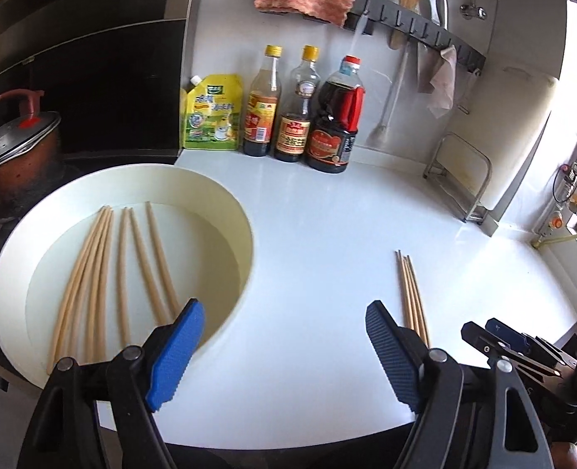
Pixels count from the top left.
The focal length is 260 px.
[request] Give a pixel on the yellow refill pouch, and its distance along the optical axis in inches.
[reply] (211, 113), 20 inches
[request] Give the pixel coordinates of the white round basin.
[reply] (149, 316)
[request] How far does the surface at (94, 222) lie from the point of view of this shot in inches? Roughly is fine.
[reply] Roughly 11 inches
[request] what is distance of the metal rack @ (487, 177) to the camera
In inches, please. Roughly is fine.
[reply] Roughly 17 inches
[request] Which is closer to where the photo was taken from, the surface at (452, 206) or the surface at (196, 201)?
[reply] The surface at (196, 201)
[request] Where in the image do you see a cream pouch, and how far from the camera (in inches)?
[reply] I can't answer that: there isn't a cream pouch in the photo.
